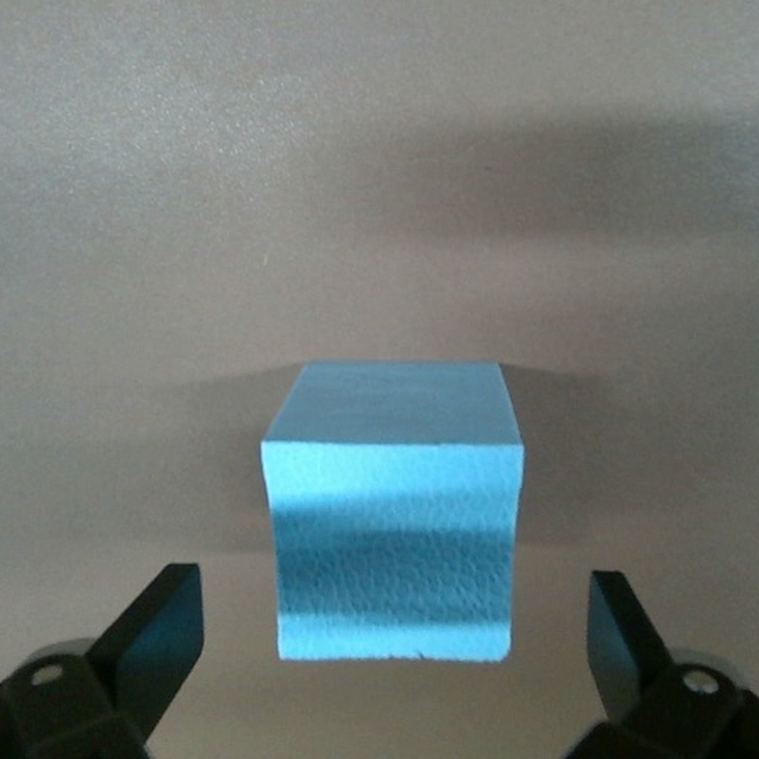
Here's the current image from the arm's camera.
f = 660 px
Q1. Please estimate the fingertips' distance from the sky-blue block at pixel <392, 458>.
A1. 4.6cm

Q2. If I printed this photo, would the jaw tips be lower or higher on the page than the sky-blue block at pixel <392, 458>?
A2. lower

